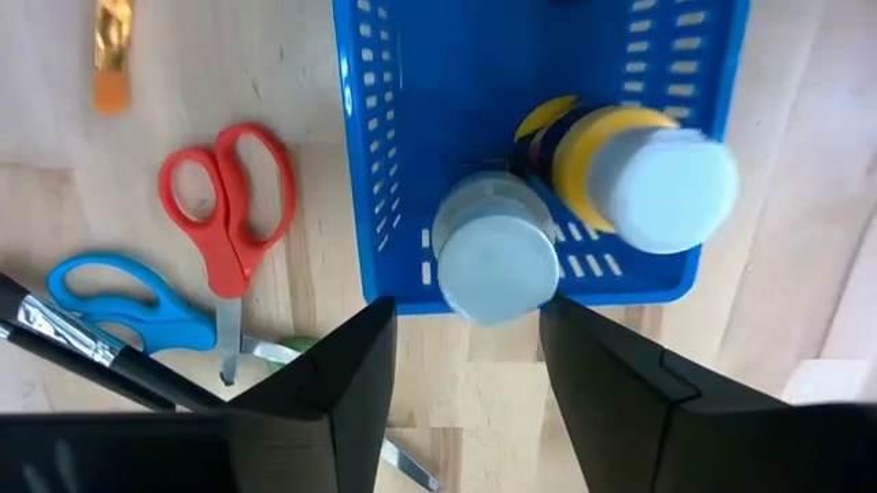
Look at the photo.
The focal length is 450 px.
**what move, relative to the hand itself, reaches the blue basket at <359, 165>
I need it in cm.**
3.4 centimeters left / 3.0 centimeters up / 3.9 centimeters forward

**Figure out the distance from the fingertips to the white cap at <644, 180>. I need it in cm.**
4.8 centimeters

